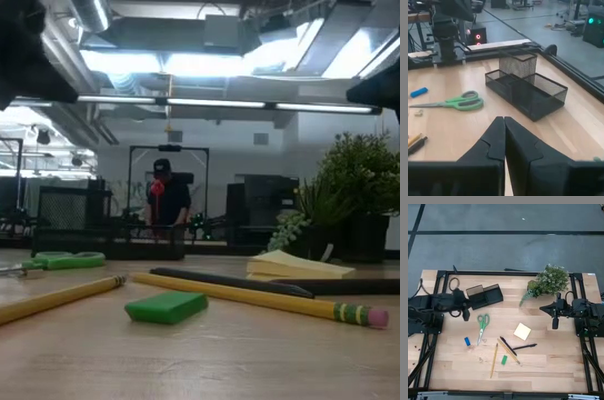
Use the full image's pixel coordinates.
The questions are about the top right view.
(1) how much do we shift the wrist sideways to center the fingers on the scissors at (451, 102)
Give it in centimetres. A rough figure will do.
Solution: Left 11 centimetres
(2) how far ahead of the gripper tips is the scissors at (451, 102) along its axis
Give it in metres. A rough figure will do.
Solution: 0.33 metres
